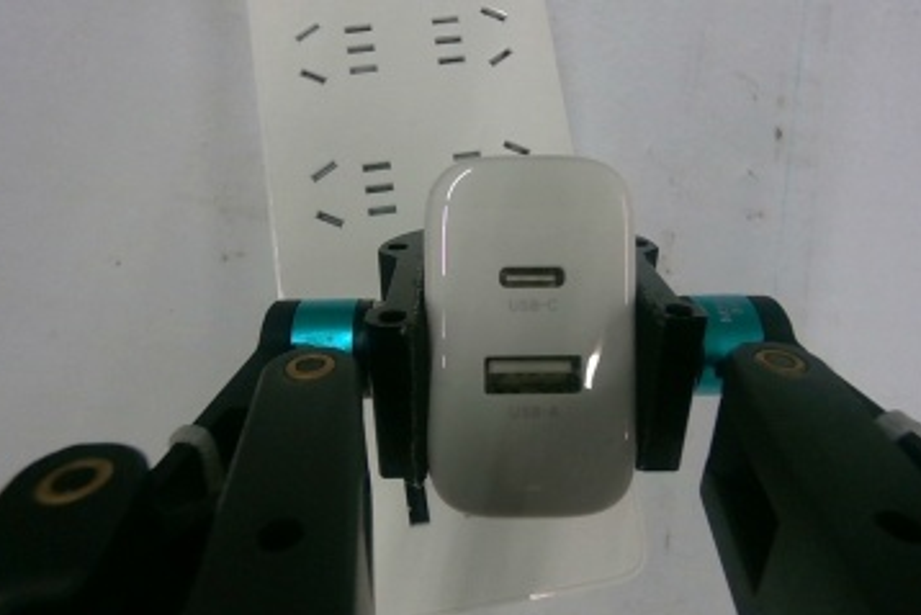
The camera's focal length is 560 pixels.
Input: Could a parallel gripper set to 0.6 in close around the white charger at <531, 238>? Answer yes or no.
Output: No.
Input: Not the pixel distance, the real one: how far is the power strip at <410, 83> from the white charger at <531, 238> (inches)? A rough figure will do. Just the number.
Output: 3
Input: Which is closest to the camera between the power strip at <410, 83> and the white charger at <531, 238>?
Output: white charger
